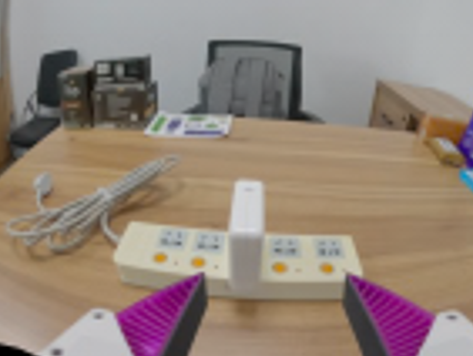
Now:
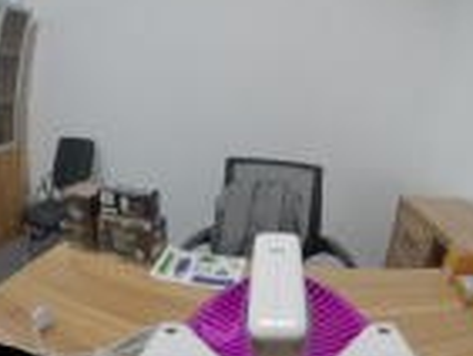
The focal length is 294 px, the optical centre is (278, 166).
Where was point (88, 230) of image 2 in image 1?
[85, 105]
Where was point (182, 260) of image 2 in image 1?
[174, 120]
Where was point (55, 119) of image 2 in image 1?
[36, 40]
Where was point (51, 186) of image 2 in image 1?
[37, 104]
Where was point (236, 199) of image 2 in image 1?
[220, 75]
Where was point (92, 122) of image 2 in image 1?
[73, 33]
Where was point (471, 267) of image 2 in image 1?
[445, 131]
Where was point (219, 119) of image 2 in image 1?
[199, 11]
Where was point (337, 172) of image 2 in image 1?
[316, 58]
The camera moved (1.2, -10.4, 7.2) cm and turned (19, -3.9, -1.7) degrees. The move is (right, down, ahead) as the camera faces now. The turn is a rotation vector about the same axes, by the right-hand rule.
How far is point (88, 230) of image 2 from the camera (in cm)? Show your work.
In image 1: (85, 105)
Lens distortion: too large to triangulate
Depth by eye ~ 55.3 cm
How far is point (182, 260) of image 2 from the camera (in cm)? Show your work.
In image 1: (174, 120)
Lens distortion: too large to triangulate
Depth by eye ~ 63.1 cm
